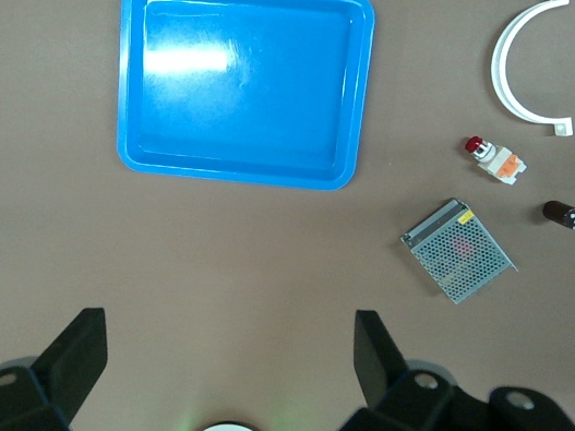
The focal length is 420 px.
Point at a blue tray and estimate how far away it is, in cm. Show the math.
Location: (241, 166)
Endpoints: (120, 70), (365, 93)
Size in the image = √((365 − 120)² + (93 − 70)²) = 246 px
Real size ≈ 33.3 cm
Depth = focal length × real size / size in the image = 420 × 33.3 / 246 = 56.9 cm
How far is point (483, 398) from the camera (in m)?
0.656
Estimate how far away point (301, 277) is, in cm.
64.6
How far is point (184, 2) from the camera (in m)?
0.578
